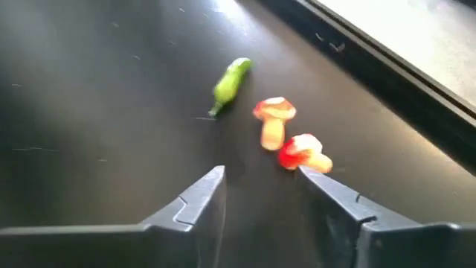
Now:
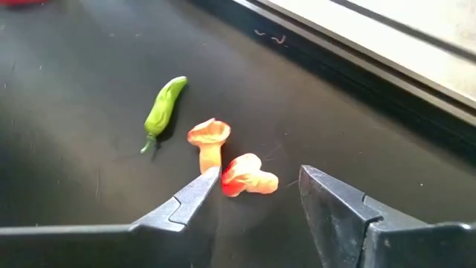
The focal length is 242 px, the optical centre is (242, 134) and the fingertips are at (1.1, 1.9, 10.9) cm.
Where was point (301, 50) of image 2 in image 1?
[354, 59]
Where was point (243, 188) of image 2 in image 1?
[304, 161]
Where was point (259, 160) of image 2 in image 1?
[319, 141]
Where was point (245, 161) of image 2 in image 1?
[305, 140]
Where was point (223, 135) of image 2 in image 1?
[290, 113]
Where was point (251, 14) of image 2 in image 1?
[314, 18]
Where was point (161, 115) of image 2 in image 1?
[230, 86]
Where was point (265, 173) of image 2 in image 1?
[321, 155]
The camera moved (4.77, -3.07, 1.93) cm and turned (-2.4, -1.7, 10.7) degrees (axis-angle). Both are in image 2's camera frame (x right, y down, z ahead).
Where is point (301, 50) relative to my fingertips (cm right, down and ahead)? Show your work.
In image 1: (354, 59)
Lens distortion: small
Corrected for the turn = (354, 59) rotated by (2.4, 1.7, -10.7) degrees = (347, 26)
Shift in x = 347 - 301 = 46 px
Pixels from centre = 347 - 242 = 105 px
Depth = (focal length × move right - pixels from centre × move ahead) / shift = (242 × 4.77 - 105 × 1.93) / 46 = (1154.34 - 202.65) / 46 = 951.69 / 46 = 20.7 cm
Right of the camera = (x - centre x) × depth / focal length = (301 - 242) × 20.7 / 242 = 5.0 cm
Down from the camera = (y - centre y) × depth / focal length = (50 - 134) × 20.7 / 242 = -7.2 cm
Offset = (right, down, depth) - fingertips = (5.0, -7.2, 20.7) - (1.1, 1.9, 10.9) = (3.9, -9.1, 9.8) cm
If I closed now, would that point be between the fingertips? no
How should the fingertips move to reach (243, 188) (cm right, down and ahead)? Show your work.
In image 1: (304, 161)
Lens distortion: small
Corrected for the turn = (304, 161) rotated by (2.4, 1.7, -10.7) degrees = (315, 138)
Shift in x = 315 - 243 = 72 px
Pixels from centre = 315 - 242 = 73 px
Depth = (focal length × move right - pixels from centre × move ahead) / shift = (242 × 4.77 - 73 × 1.93) / 72 = (1154.34 - 140.89) / 72 = 1013.45 / 72 = 14.1 cm
Right of the camera = (x - centre x) × depth / focal length = (243 - 242) × 14.1 / 242 = 0.1 cm
Down from the camera = (y - centre y) × depth / focal length = (188 - 134) × 14.1 / 242 = 3.1 cm
Offset = (right, down, depth) - fingertips = (0.1, 3.1, 14.1) - (1.1, 1.9, 10.9) = (-1.0, 1.2, 3.2) cm
If I closed now, would that point be between the fingertips? no
